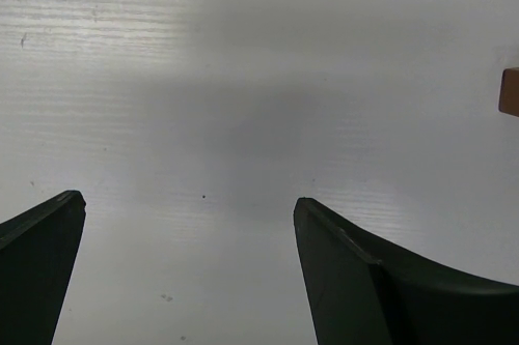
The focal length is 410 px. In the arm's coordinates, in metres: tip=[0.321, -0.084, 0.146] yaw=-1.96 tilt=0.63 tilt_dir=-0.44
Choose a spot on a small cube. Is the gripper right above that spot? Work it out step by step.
Small cube: pixel (518, 81)
Where the gripper would land: (188, 133)
Error right in the picture ≈ 0.212 m
Error up in the picture ≈ 0.037 m
Picture right, in the arm's axes = (cos(yaw), sin(yaw)) = (cos(-1.96), sin(-1.96)) = (-0.379, -0.925)
Picture up, in the arm's axes = (-sin(yaw), cos(yaw)) = (0.925, -0.379)
Move = error right × picture right + error up × picture up = 0.212 × (-0.379, -0.925) + 0.037 × (0.925, -0.379) = (-0.046, -0.210) m
Goal = tip + move = (0.321, -0.084) + (-0.046, -0.210) = (0.275, -0.294) m
Distance to move = √((-0.046)² + (-0.210)²) = 0.215 m
Lined up (within 0.02 m)? 0.215 ≥ 0.02, so no
